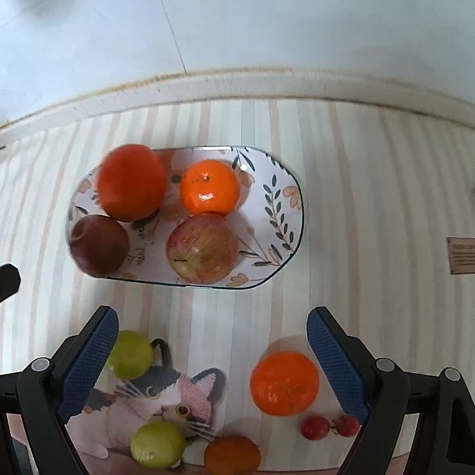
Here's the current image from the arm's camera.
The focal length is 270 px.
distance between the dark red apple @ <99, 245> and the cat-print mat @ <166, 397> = 17.7 cm
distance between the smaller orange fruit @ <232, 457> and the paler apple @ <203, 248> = 19.8 cm
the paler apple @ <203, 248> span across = 6.2 cm
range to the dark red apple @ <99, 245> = 24.3 cm
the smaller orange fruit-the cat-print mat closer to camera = the smaller orange fruit
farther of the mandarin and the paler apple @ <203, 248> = the mandarin
